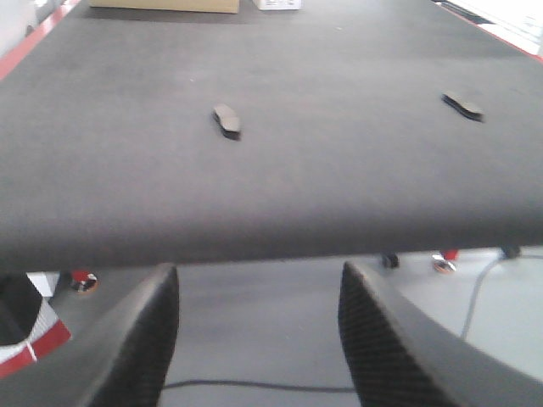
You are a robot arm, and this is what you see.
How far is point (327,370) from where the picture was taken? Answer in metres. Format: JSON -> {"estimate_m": 1.218}
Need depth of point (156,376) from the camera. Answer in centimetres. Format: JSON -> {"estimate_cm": 9.7}
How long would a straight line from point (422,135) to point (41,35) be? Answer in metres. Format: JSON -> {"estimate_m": 0.953}
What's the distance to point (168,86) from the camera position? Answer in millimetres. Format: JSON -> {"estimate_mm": 854}
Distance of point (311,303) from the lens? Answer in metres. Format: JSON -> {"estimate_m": 1.414}
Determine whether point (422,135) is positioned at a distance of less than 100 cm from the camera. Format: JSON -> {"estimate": true}
